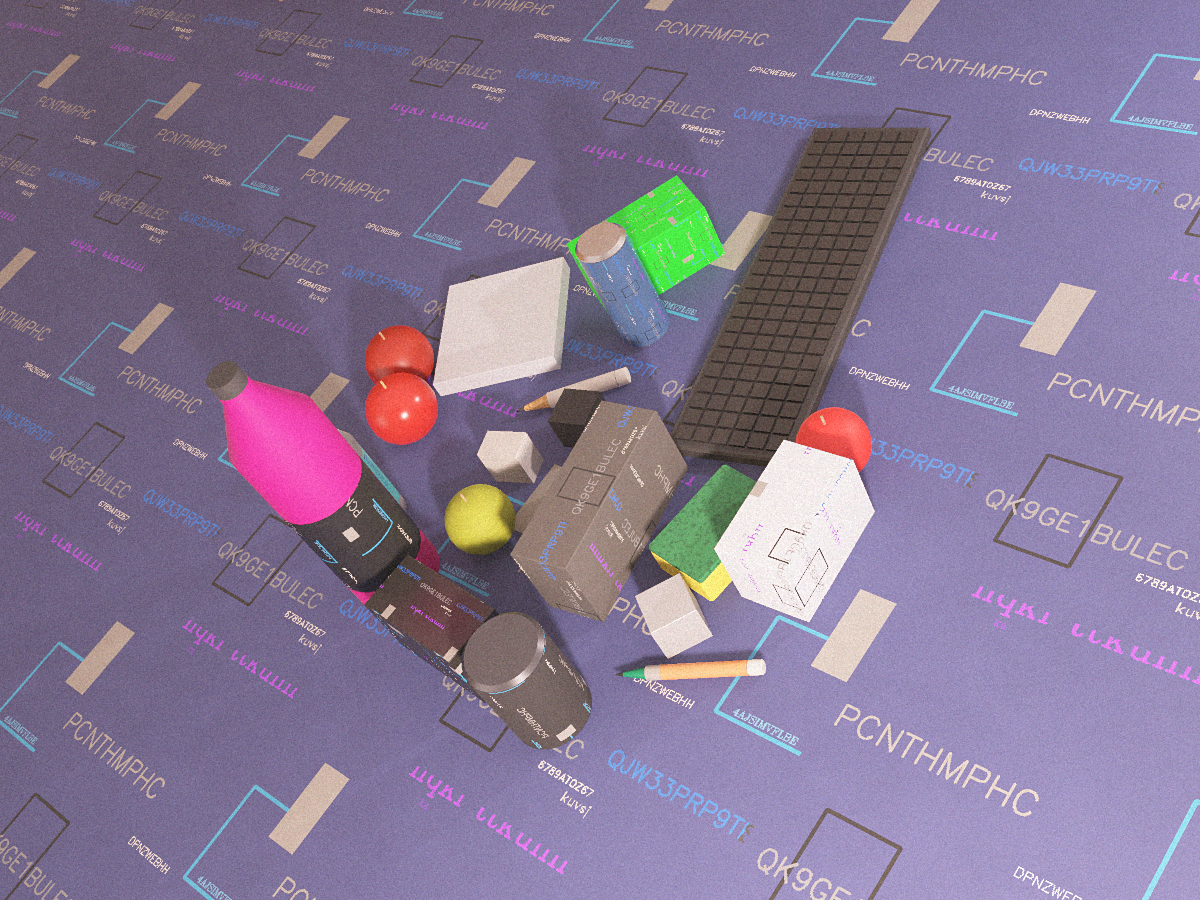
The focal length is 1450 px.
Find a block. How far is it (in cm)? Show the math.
Pixel: (510, 456)
Edges: (477, 454), (542, 458)
Size in the image = √((542 − 477)² + (458 − 454)²) = 65 px
True size ≈ 6.4 cm
Distance from the camera = focal length × true size ÷ size in the image = 1450 × 6.4 ÷ 65 = 142.8 cm
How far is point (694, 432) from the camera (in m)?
1.366
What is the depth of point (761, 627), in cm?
122.3
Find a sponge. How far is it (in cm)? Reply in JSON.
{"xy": [702, 533], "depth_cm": 126.0}
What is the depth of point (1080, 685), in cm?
108.5
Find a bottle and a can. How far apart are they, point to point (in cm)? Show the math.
Bottle: at (316, 481), depth ≈ 124.9 cm
Can: at (527, 680), depth ≈ 115.2 cm
Offset in the image plane ≈ 24.3 cm
Depth offset = 124.9 − 115.2 = 9.7 cm
Straight-line distance = √(offset in the image plane² + depth offset²) = √(24.3² + 9.7²) = 26.2 cm
